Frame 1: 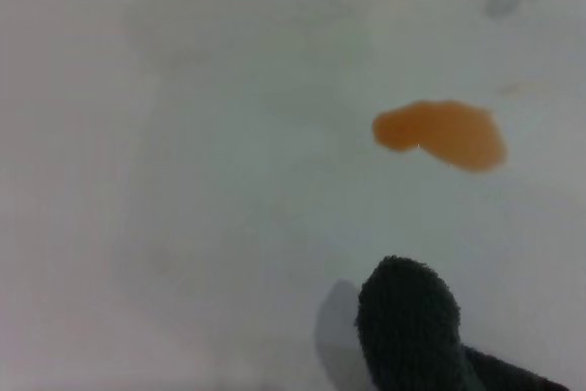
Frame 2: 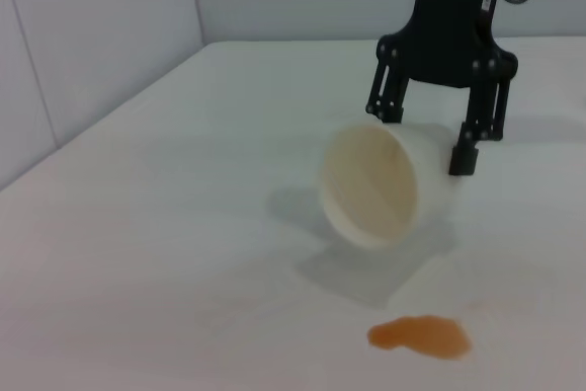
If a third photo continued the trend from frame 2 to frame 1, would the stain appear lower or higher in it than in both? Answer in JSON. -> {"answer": "higher"}
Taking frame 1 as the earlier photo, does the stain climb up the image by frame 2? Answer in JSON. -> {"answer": "no"}
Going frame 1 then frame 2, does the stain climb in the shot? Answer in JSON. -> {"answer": "no"}
